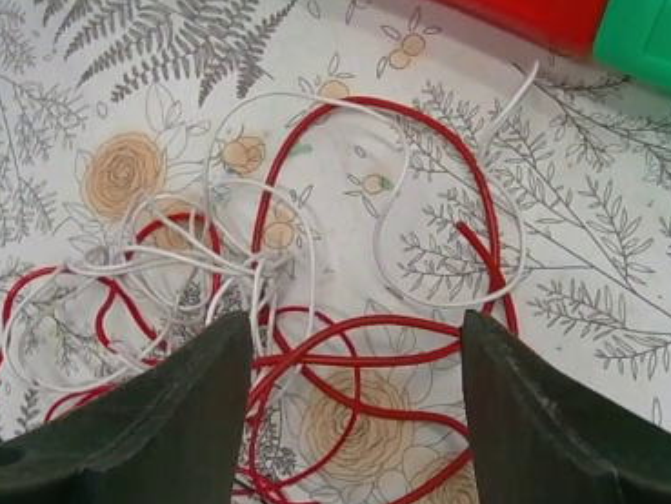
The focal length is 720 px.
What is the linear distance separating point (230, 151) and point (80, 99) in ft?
0.277

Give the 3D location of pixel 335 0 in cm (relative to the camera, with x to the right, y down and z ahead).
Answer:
(0.0, -10.4, 29.5)

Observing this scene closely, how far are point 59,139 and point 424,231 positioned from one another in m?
0.176

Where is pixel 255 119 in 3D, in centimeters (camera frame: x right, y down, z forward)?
(-3.3, -5.5, 29.4)

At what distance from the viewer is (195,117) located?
304 millimetres

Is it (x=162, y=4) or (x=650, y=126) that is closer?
(x=650, y=126)

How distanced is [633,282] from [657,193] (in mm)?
32

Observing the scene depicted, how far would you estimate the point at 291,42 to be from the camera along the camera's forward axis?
29.7 cm

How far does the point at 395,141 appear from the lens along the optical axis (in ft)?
0.891

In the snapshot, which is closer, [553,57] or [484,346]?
[484,346]

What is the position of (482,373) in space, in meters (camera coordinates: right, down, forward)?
(0.025, 0.021, 0.123)

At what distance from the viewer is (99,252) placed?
30.5 centimetres

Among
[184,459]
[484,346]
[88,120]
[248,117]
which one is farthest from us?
[88,120]

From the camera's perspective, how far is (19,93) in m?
0.341

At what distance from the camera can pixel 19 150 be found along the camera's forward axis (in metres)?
0.332

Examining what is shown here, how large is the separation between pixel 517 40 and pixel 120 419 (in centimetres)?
22.3

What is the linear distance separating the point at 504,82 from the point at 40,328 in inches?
8.42

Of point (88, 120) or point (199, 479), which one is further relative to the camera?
point (88, 120)

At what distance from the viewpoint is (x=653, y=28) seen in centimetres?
20.7

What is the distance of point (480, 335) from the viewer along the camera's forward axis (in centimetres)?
12.8

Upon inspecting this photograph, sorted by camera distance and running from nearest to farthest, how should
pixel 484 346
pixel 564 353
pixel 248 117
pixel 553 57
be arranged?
pixel 484 346
pixel 564 353
pixel 553 57
pixel 248 117

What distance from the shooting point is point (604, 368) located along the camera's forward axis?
229 millimetres

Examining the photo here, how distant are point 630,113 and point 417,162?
77 mm
